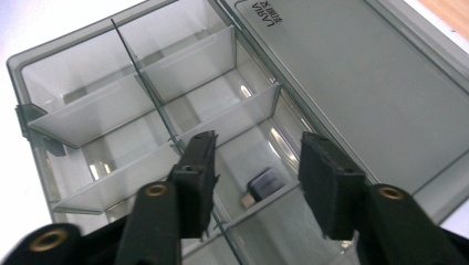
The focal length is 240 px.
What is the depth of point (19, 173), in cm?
16.0
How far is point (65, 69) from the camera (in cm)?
15.8
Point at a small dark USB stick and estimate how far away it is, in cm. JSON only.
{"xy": [262, 186], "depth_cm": 14.9}
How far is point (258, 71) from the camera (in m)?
0.177
